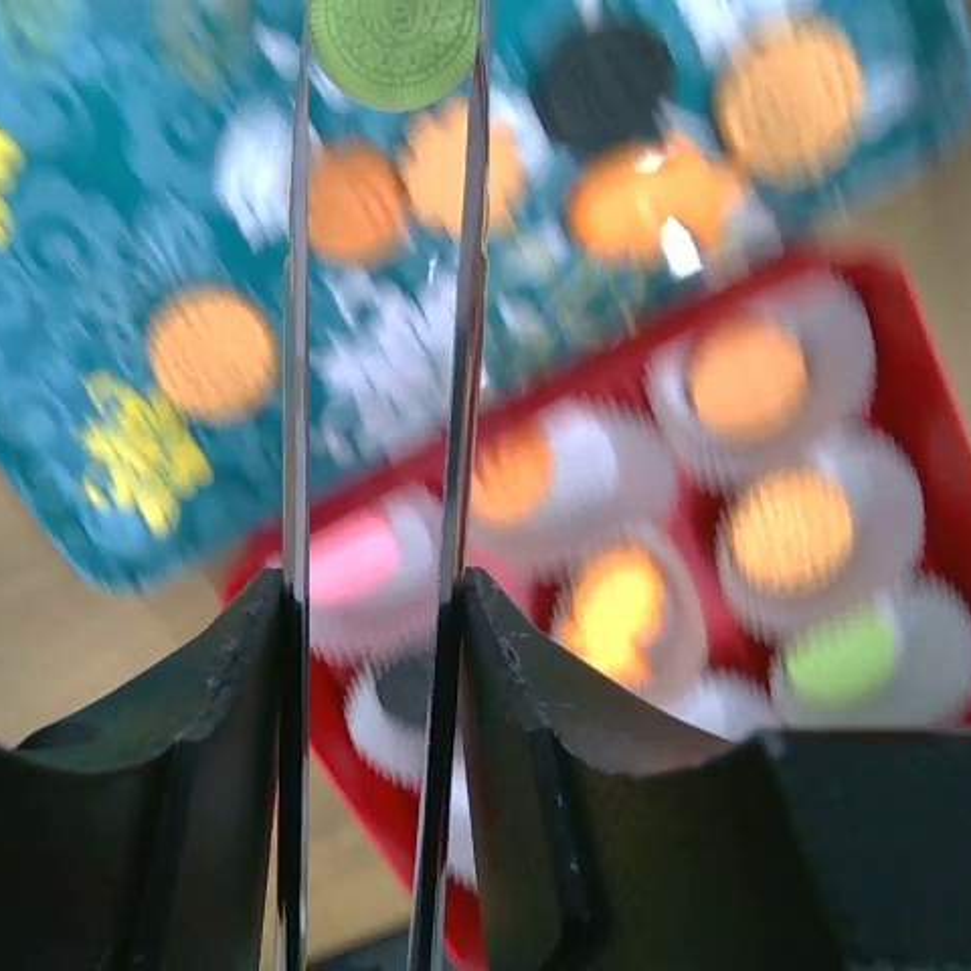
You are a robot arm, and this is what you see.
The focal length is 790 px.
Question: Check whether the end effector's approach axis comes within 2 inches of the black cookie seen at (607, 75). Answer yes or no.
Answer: no

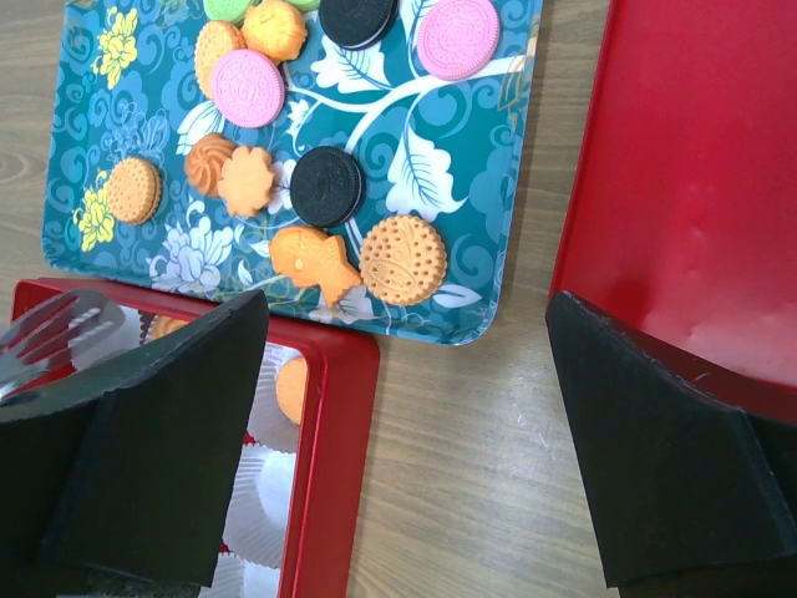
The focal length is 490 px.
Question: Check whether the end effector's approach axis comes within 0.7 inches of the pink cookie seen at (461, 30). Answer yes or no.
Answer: no

